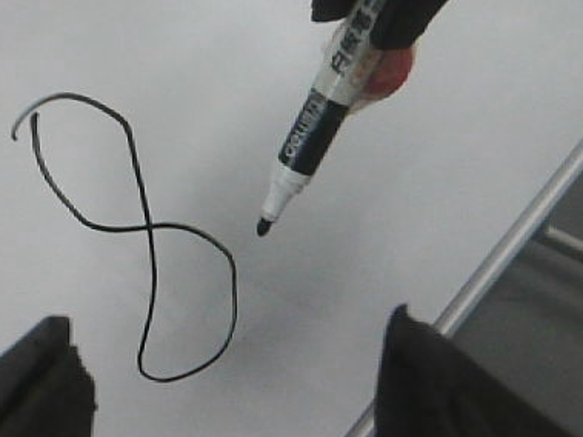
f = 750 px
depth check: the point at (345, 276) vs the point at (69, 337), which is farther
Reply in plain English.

The point at (345, 276) is further away.

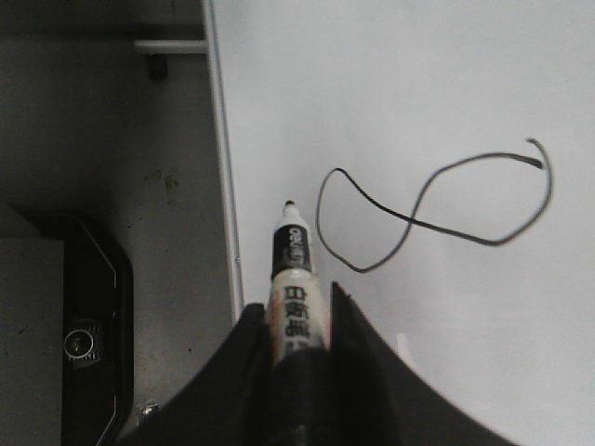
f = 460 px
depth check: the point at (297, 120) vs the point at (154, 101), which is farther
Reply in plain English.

The point at (154, 101) is further away.

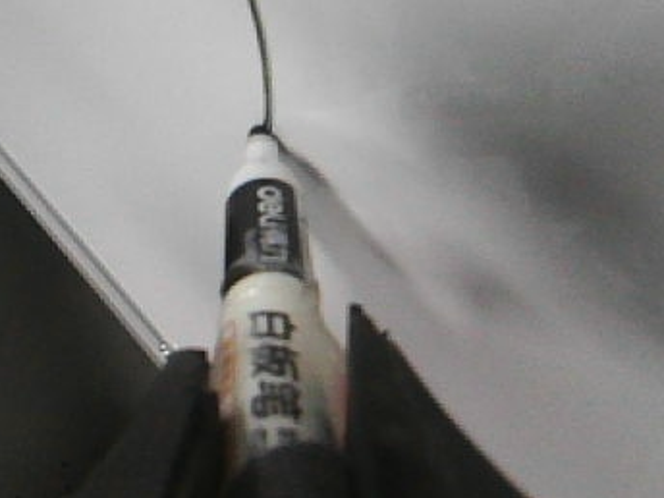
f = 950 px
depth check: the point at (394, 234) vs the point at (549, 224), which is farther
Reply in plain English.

The point at (394, 234) is further away.

